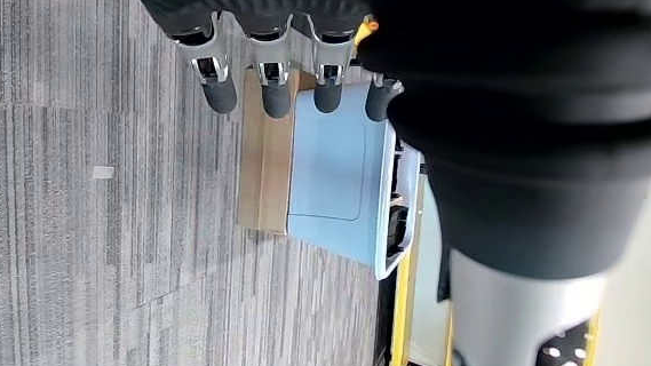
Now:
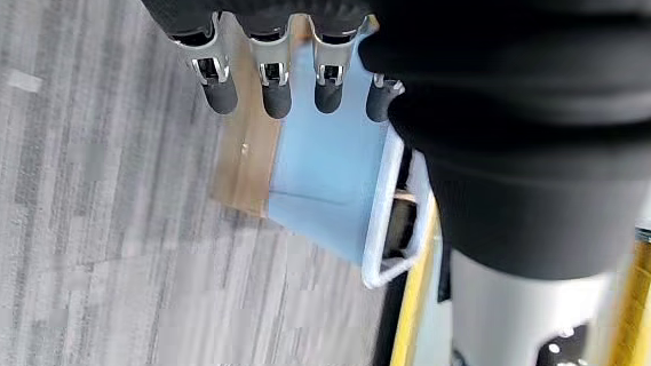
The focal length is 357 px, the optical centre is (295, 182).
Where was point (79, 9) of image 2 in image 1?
[131, 106]
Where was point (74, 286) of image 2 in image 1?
[152, 317]
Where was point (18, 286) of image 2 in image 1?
[116, 326]
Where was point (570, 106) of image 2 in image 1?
on the gripper
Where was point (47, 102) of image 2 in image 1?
[119, 183]
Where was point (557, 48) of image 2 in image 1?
on the gripper
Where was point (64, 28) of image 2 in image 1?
[123, 123]
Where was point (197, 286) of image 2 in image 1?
[235, 297]
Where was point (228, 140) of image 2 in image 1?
[245, 175]
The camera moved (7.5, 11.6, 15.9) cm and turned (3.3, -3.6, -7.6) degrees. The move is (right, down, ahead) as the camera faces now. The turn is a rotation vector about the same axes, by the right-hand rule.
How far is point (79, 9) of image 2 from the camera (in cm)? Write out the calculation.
Match in image 1: (131, 106)
Lens distortion: small
With the camera's turn undone = (131, 106) rotated by (-3.3, 3.6, 7.6) degrees = (169, 110)
Disparity in y = 110 − 9 = 101 px
Pixels from centre = 110 − 182 = -72 px
Depth = (focal length × move down − pixels from centre × move ahead) / disparity = (357 × 11.6 − (-72) × 15.9) / 101 = (4141.2 − (-1144.8)) / 101 = 5286 / 101 = 52.3 cm
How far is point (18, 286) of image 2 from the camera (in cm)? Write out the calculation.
Match in image 1: (116, 326)
Lens distortion: small
With the camera's turn undone = (116, 326) rotated by (-3.3, 3.6, 7.6) degrees = (121, 322)
Disparity in x = 121 − 18 = 103 px
Pixels from centre = 121 − 295 = -174 px
Depth = (focal length × move right − pixels from centre × move ahead) / disparity = (357 × 7.5 − (-174) × 15.9) / 103 = (2677.5 − (-2766.6)) / 103 = 5444.1 / 103 = 52.9 cm
